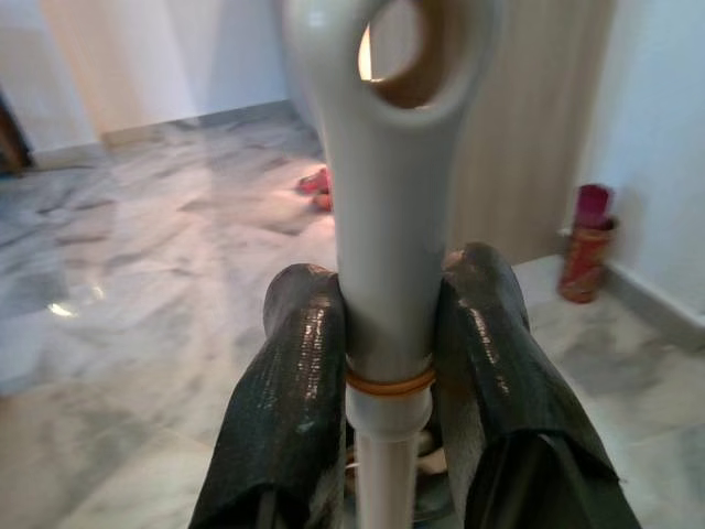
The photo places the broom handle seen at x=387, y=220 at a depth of 7.2 centimetres.
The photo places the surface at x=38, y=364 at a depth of 114.6 centimetres.
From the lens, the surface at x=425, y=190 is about 7.0 centimetres away.
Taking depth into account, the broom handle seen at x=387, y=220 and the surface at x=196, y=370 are 111.2 centimetres apart.
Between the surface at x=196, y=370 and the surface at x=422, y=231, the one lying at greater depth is the surface at x=196, y=370.
